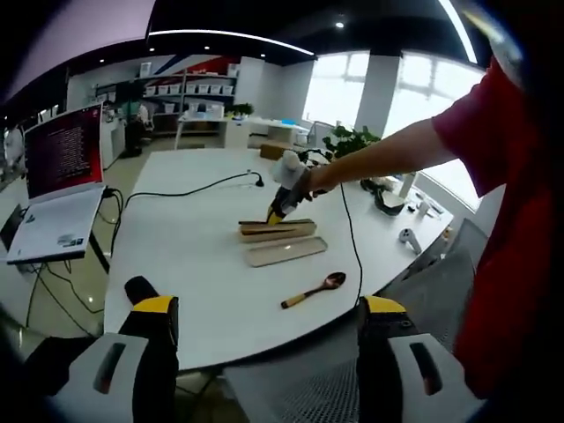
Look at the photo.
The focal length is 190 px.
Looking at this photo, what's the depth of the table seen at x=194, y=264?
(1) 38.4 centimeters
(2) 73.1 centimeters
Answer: 1
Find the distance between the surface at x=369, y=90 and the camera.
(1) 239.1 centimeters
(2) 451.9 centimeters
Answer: 1
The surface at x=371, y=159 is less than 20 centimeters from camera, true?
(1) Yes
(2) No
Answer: 2
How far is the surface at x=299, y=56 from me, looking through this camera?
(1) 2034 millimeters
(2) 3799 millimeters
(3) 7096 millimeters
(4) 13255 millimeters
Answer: 2
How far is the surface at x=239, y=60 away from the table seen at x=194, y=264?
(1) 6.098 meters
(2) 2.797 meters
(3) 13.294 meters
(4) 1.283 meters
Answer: 1
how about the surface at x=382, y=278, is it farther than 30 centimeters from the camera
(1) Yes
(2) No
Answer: 1
